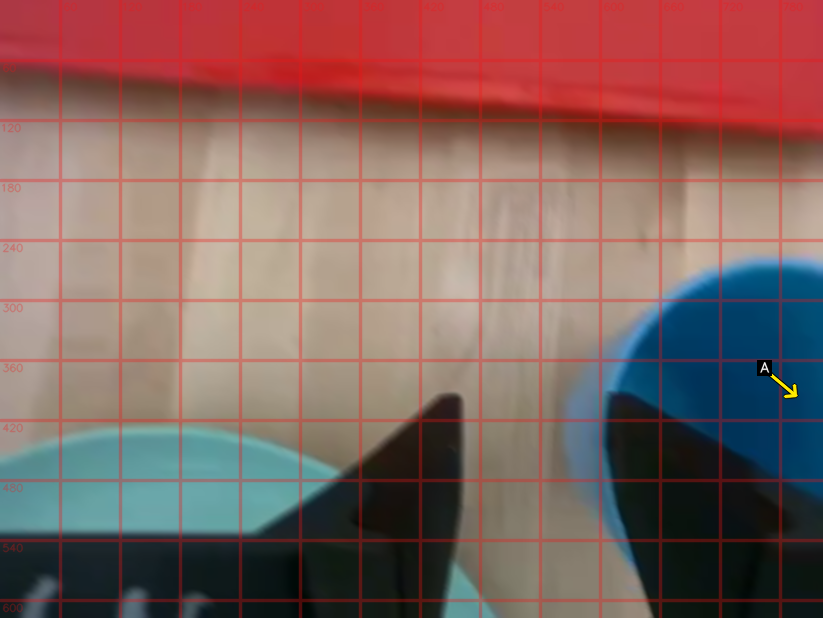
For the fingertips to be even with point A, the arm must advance 44mm.
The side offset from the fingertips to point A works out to 78mm right.
